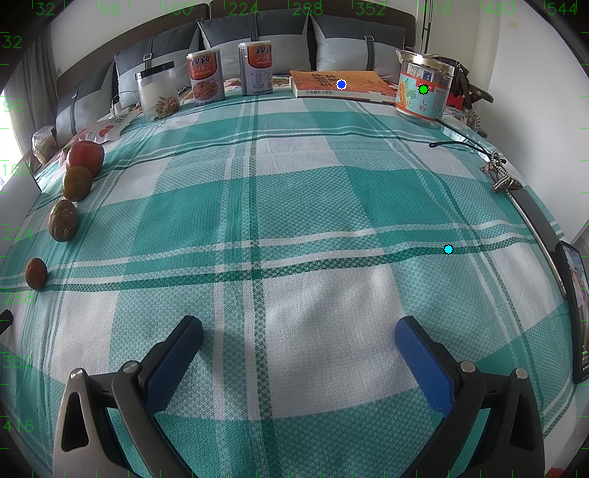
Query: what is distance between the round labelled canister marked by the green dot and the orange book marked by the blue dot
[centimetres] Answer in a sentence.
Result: Taking depth into account, the round labelled canister marked by the green dot and the orange book marked by the blue dot are 17.2 cm apart.
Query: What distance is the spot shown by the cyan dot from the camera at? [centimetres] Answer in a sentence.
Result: The camera sees the spot shown by the cyan dot at a depth of 13.8 cm.
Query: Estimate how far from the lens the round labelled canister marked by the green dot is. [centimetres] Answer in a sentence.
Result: The picture puts the round labelled canister marked by the green dot at a depth of 24.7 cm.
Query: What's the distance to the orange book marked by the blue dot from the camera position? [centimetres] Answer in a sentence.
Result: The picture puts the orange book marked by the blue dot at a depth of 35.1 cm.
